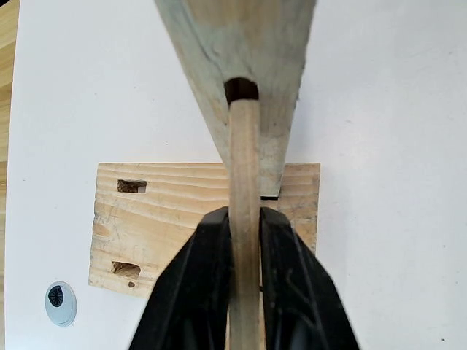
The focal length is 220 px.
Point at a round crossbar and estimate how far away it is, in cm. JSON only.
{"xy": [245, 160], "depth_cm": 7.5}
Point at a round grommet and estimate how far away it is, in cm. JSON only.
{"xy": [60, 302], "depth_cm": 25.9}
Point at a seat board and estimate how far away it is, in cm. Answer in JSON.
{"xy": [175, 219], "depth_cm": 16.2}
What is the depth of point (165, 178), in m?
0.166
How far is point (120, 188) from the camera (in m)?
0.179
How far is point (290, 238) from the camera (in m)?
0.068
